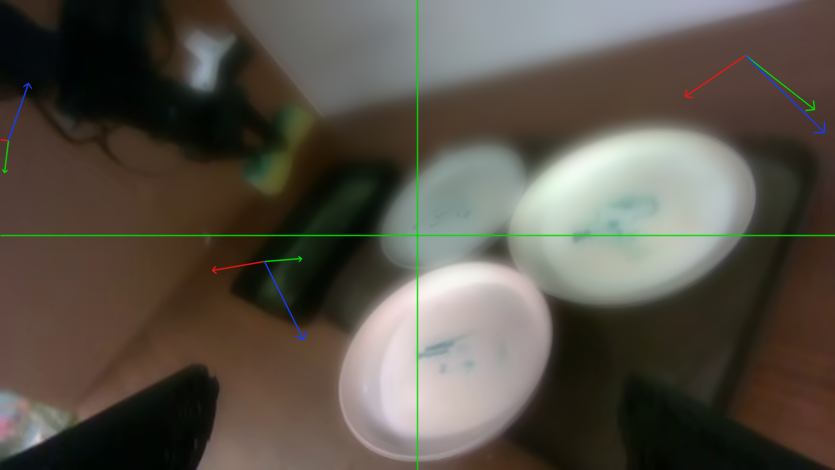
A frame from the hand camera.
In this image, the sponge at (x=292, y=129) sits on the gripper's left.
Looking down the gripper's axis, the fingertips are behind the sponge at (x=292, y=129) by 40.5 centimeters.
